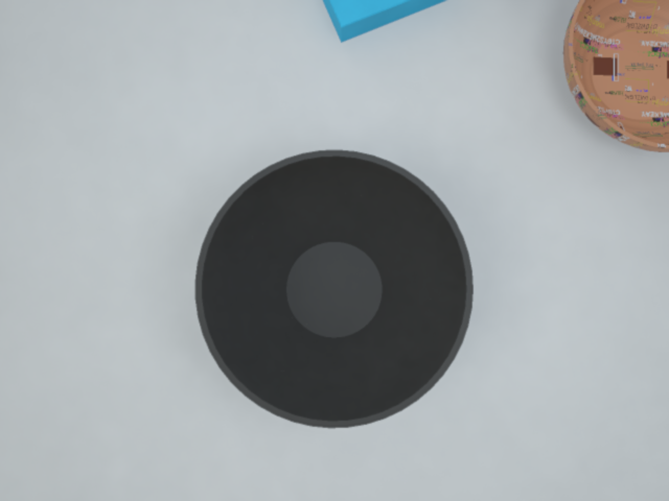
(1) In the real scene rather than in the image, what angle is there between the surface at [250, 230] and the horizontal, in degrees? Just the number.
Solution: 62
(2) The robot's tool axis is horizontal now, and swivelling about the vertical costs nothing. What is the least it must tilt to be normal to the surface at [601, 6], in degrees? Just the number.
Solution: 46
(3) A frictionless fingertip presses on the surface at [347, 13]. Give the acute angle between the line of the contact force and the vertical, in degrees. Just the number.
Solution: 0
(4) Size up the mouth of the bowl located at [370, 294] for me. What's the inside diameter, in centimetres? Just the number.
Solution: 16.7
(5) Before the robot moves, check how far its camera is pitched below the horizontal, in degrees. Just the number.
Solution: 84
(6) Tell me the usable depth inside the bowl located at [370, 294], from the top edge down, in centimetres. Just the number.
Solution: 8.2
